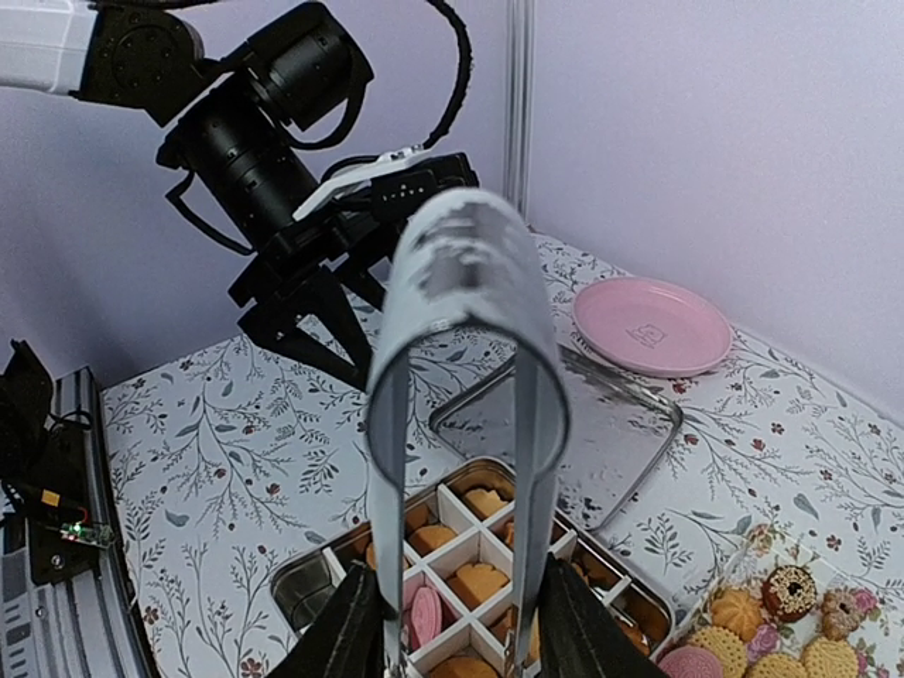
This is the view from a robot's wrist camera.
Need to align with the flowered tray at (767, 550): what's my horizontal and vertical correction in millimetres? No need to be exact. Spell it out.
Right by two hundred forty-eight millimetres and down by one hundred ninety-four millimetres

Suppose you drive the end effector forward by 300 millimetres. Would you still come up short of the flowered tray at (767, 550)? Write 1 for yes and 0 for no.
0

